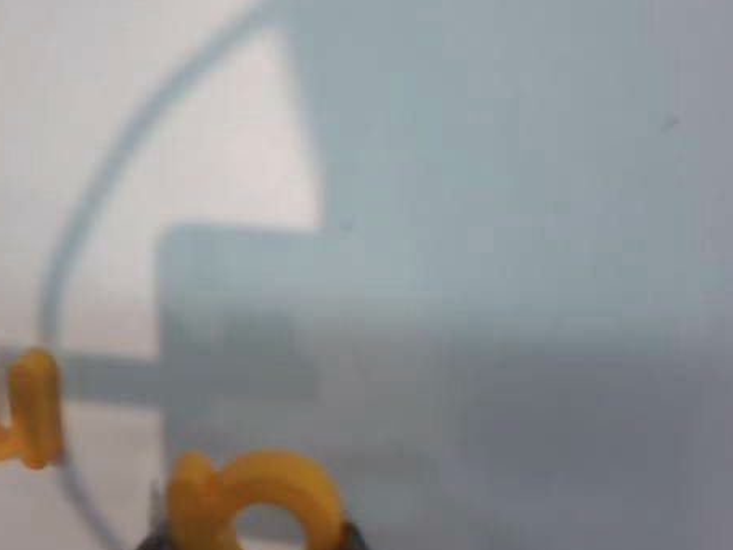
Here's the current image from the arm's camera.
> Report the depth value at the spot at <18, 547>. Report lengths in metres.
0.153m.
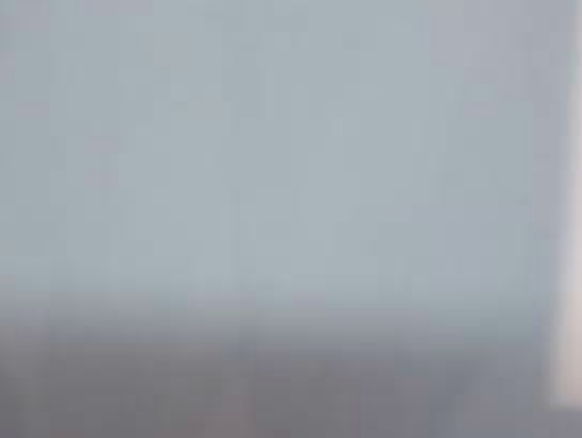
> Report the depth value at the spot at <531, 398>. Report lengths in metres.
0.091m.
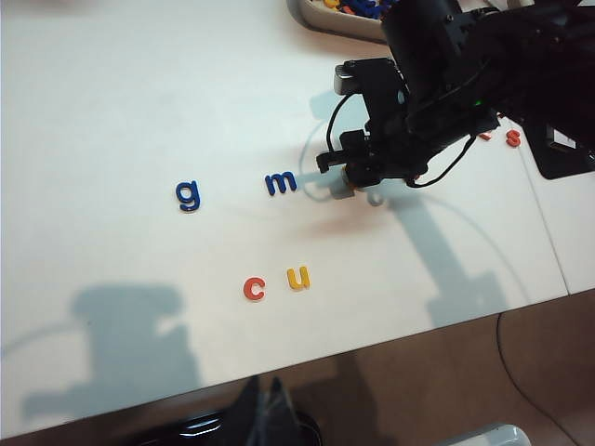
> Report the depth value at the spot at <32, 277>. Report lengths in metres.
0.398m.
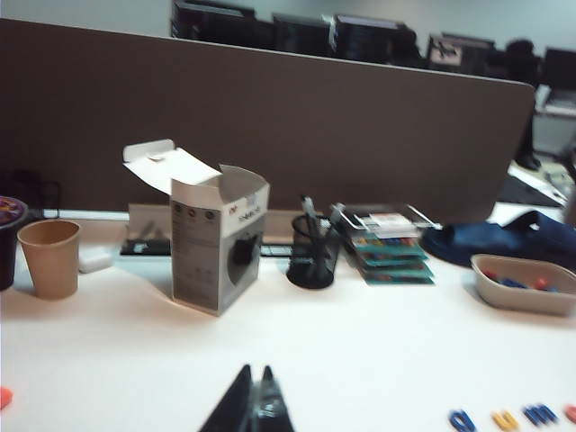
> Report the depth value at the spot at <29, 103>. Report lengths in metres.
0.677m.
